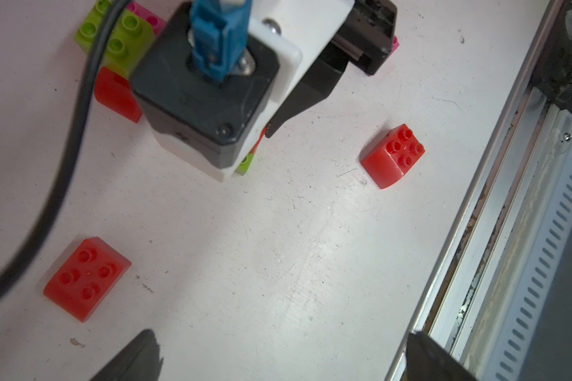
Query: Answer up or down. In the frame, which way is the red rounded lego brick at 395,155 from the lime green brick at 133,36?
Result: Down.
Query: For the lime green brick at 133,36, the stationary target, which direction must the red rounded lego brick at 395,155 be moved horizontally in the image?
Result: Left.
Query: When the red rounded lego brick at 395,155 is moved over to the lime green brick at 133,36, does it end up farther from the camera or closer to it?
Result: Closer.
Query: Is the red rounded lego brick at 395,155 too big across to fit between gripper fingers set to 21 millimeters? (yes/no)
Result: Yes.
